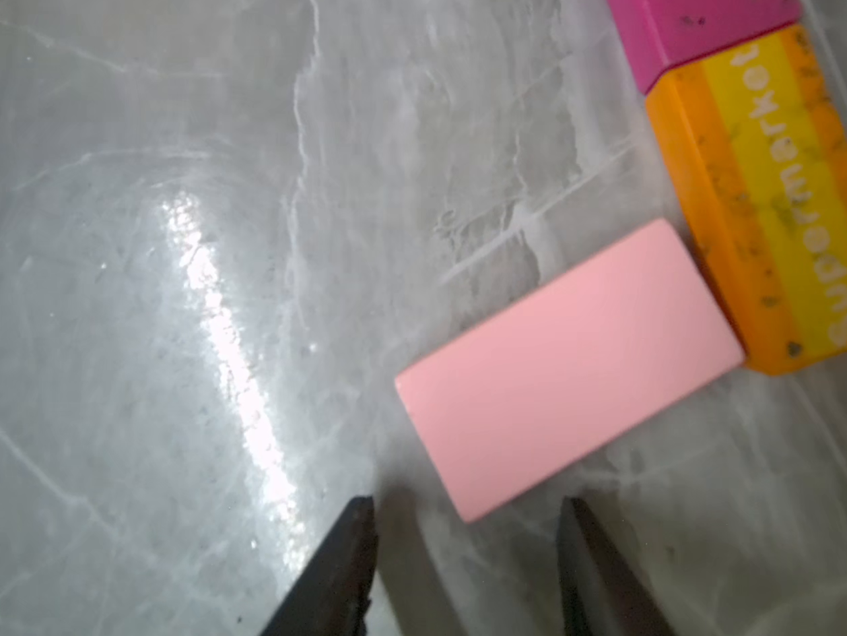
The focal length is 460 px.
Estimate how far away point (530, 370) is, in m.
0.086
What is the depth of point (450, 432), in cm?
8.6
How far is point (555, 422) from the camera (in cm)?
8.5
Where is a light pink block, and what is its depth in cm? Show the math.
Location: (567, 367)
Opposite edges: (427, 450), (707, 286)
Apparent size = √((707 − 427)² + (450 − 286)²) = 324 px
True size ≈ 6.0 cm
Depth = focal length × true size ÷ apparent size = 460 × 6.0 ÷ 324 = 8.5 cm
